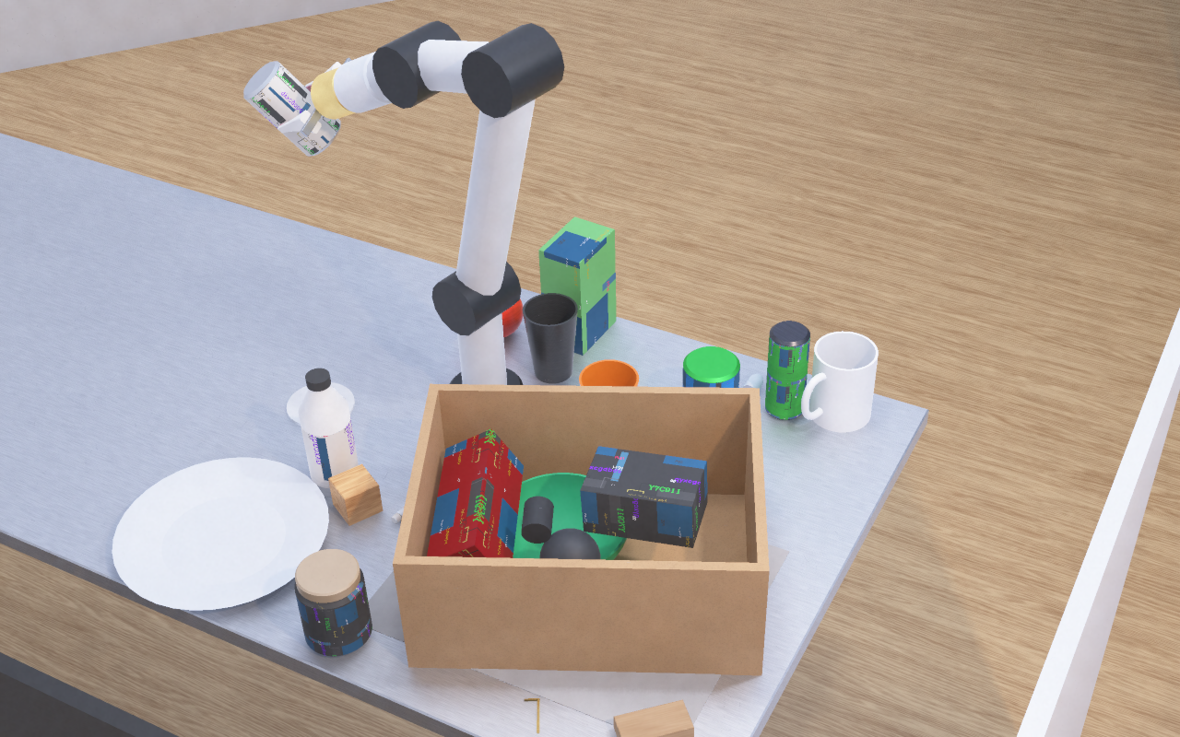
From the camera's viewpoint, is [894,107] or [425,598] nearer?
[425,598]

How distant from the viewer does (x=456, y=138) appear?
4138mm

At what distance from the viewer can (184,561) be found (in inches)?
73.37

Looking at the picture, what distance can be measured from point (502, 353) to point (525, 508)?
339 millimetres

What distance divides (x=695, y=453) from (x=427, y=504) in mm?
345

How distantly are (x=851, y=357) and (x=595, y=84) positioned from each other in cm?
247.0

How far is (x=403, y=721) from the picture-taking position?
8.609 feet

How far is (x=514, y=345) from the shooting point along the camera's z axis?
2.185 metres

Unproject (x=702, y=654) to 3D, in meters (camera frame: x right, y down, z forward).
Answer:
(0.125, 0.318, 1.691)

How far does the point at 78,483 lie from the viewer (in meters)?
1.983

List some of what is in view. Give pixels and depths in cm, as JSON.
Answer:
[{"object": "block", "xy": [356, 495], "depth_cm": 188.6}, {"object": "box", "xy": [644, 497], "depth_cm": 168.4}]

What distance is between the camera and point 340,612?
169.6 cm

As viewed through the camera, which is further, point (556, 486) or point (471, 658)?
point (556, 486)

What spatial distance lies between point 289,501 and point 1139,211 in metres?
2.602

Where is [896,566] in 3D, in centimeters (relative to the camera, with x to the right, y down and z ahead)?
(57.9, 37.4, 287.6)

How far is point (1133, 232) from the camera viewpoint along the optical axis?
3708mm

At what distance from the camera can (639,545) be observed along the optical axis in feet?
6.120

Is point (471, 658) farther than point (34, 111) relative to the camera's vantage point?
No
